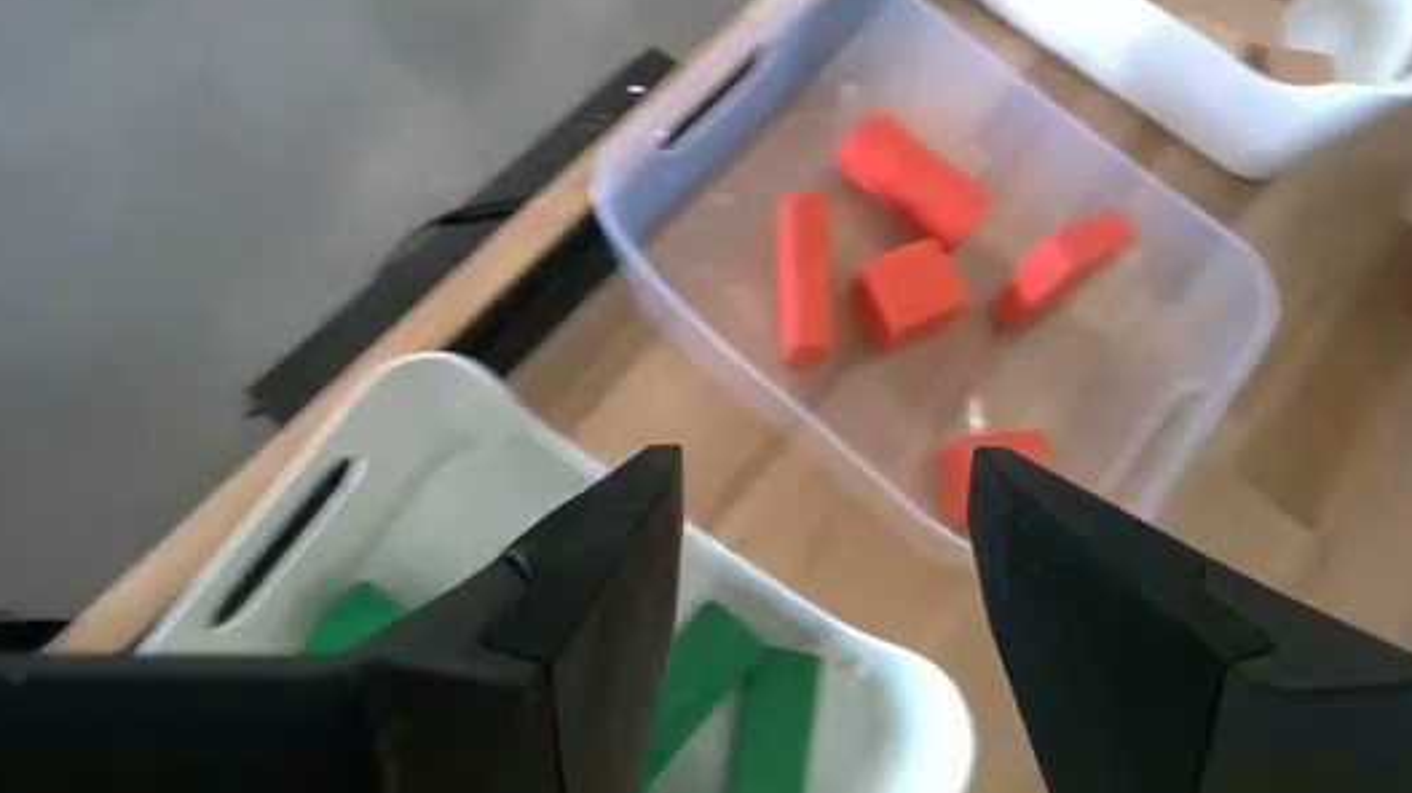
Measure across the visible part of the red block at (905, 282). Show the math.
Real size: about 3.4 cm
Edges: (892, 250), (926, 335)
Size in pixels = sqrt((926 - 892)^2 + (335 - 250)^2) = 92 px
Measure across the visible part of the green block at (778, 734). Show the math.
Real size: about 2.4 cm
Edges: (738, 729), (810, 738)
Size in pixels = sqrt((810 - 738)^2 + (738 - 729)^2) = 73 px
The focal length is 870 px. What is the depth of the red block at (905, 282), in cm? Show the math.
Distance from the camera = focal length * real size / size in pixels = 870 * 3.4 / 92 = 32.2 cm
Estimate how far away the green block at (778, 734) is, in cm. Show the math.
Distance from the camera = focal length * real size / size in pixels = 870 * 2.4 / 73 = 28.6 cm
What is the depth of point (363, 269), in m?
1.264
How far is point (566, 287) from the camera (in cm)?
33.3
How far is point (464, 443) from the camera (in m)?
0.310
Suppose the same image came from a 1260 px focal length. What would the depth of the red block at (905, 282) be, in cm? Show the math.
Distance from the camera = focal length * real size / size in pixels = 1260 * 3.4 / 92 = 46.6 cm
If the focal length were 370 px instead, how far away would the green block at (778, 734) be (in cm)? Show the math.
Distance from the camera = focal length * real size / size in pixels = 370 * 2.4 / 73 = 12.2 cm
